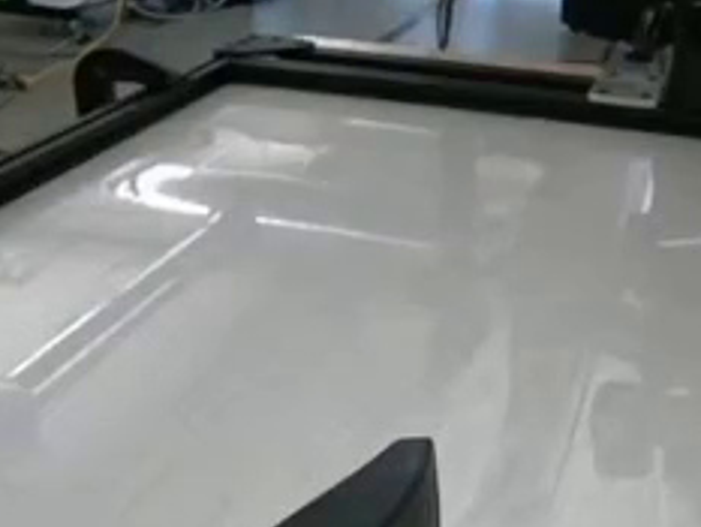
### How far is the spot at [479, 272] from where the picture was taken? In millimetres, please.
roughly 512 mm

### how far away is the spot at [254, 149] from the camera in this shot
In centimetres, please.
roughly 69.0 cm

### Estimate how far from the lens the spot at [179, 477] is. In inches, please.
roughly 14.3 in

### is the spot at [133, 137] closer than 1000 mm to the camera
yes

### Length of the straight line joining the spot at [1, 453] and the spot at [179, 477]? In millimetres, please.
roughly 68 mm

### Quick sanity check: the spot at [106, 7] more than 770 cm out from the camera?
no

